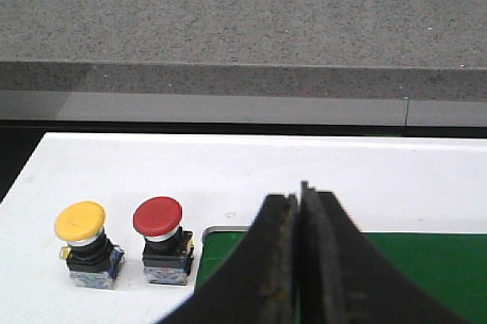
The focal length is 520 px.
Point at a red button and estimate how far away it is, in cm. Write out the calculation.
Pixel: (159, 214)
Opposite edges: (133, 216), (181, 216)
Size in the image = 181 − 133 = 48 px
Real size ≈ 3.8 cm
Depth = focal length × real size ÷ size in the image = 520 × 3.8 ÷ 48 = 41.2 cm
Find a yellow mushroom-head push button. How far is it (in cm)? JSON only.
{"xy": [93, 258], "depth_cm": 42.8}
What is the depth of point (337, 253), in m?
0.088
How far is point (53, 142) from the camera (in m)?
0.594
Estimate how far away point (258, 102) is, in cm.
57.6
